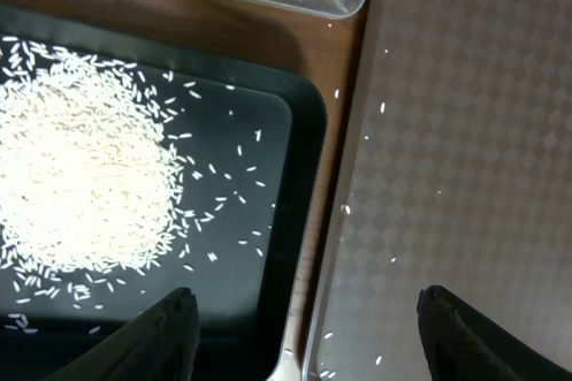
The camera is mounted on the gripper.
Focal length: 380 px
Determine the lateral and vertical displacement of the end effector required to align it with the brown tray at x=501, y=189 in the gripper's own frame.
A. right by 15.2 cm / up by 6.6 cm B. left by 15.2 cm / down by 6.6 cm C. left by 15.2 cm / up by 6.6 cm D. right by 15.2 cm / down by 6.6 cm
D
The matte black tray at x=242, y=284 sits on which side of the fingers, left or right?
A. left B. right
A
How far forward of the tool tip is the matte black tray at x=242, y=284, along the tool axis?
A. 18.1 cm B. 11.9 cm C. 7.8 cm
B
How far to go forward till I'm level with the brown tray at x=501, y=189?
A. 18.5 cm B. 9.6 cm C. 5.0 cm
A
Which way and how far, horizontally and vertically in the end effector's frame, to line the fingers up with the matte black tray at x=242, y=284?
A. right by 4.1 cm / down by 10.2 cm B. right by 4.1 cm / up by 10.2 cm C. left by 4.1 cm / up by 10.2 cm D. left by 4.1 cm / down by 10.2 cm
D
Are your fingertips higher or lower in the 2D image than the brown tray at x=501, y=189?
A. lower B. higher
A
